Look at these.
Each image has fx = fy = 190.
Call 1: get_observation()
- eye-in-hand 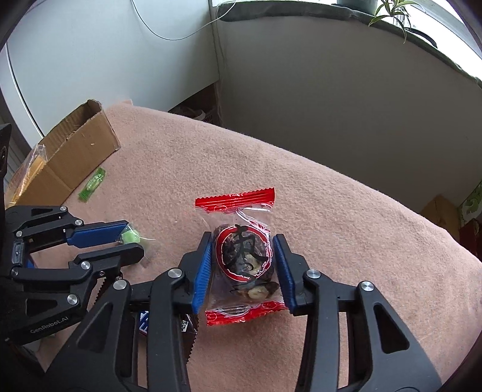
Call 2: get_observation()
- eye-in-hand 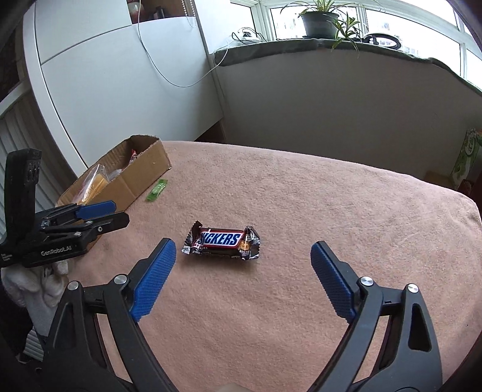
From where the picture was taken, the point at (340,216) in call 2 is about 0.192 meters away.
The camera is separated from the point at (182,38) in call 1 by 0.395 meters.
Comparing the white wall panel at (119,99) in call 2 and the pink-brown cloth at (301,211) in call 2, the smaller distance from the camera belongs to the pink-brown cloth.
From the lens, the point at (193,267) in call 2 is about 0.188 meters away.
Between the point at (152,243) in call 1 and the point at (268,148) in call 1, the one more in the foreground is the point at (152,243) in call 1.
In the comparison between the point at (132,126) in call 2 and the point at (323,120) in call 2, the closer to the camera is the point at (132,126) in call 2.
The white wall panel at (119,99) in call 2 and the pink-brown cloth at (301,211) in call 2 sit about 0.538 meters from each other.
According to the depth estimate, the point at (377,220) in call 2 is 0.173 meters from the camera.
